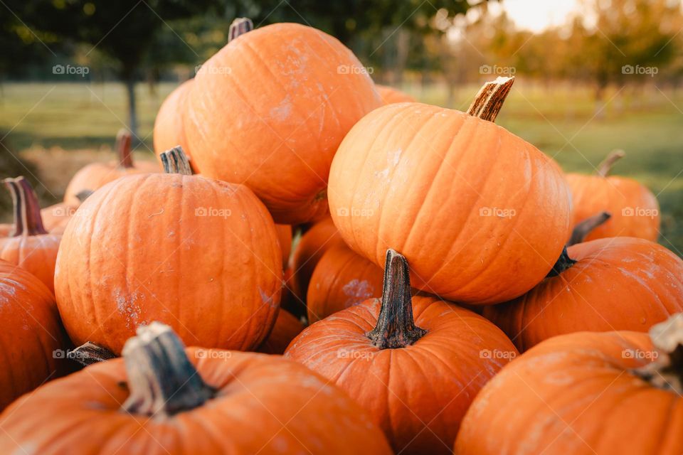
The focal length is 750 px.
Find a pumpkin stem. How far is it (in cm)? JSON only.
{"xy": [395, 307], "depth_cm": 76.2}
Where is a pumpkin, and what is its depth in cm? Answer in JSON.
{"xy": [450, 199], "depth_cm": 78.0}
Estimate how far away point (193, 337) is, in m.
0.805
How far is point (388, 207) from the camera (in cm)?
79.5
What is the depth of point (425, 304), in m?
0.847
